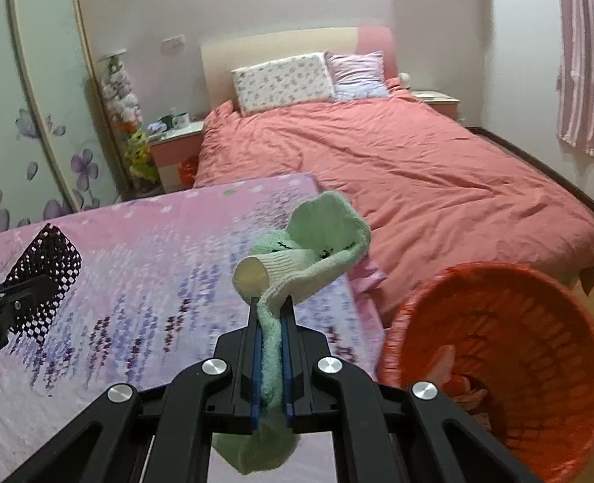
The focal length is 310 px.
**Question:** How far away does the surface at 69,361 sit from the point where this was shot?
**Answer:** 24.4 centimeters

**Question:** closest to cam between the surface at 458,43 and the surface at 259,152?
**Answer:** The surface at 259,152

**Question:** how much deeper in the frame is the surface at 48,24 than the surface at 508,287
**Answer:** 74.0 centimeters

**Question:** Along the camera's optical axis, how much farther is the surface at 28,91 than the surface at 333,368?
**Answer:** 94.2 centimeters

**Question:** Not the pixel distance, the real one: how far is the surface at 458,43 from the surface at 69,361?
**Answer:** 315.0 centimeters

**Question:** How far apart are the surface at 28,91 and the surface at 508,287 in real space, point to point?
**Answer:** 202.7 centimeters

